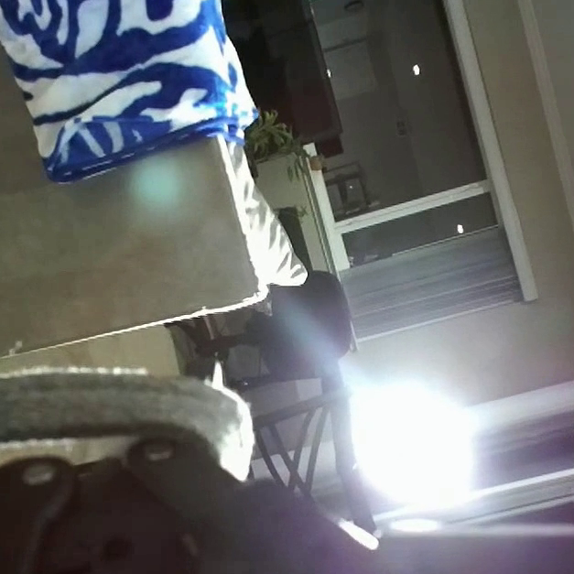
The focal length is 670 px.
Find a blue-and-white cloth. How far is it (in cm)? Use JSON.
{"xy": [125, 64], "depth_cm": 123.9}
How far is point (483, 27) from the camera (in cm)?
411.3
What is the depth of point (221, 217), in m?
1.30
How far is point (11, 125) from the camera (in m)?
1.39
